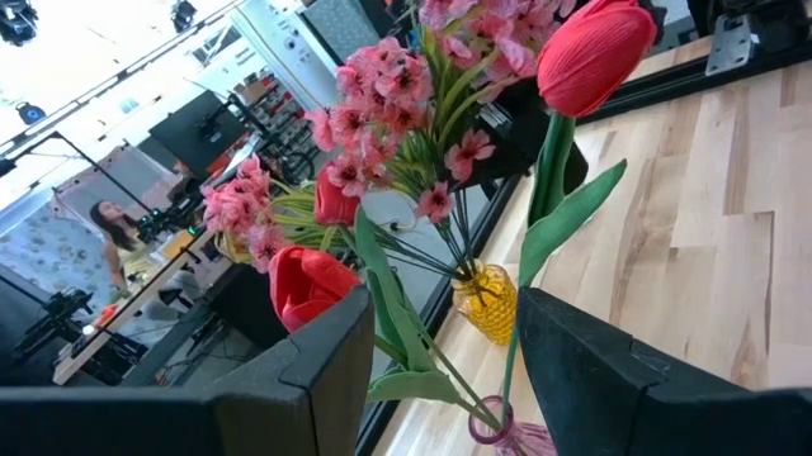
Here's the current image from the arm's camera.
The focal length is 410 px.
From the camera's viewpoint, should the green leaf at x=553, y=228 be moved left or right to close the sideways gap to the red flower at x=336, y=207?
Left.

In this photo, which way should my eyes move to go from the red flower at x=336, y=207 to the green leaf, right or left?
Right.

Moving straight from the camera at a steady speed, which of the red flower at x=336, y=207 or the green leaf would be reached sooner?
The green leaf.

